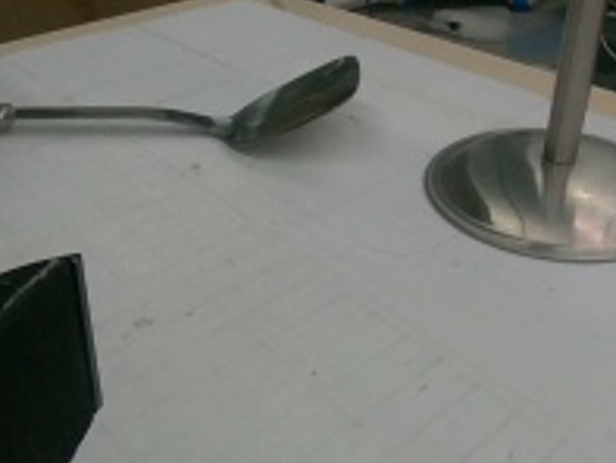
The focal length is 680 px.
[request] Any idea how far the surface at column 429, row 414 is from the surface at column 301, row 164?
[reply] Close to 210 millimeters.
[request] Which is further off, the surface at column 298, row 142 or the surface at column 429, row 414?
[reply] The surface at column 298, row 142 is farther.
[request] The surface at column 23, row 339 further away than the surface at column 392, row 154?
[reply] no
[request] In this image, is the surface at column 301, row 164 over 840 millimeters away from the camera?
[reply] no
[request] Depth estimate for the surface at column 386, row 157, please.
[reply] Roughly 424 millimeters.
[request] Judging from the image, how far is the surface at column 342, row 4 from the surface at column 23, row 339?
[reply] I'd say 2787 millimeters.
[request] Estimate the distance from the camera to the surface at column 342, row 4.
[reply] Looks like 2705 millimeters.
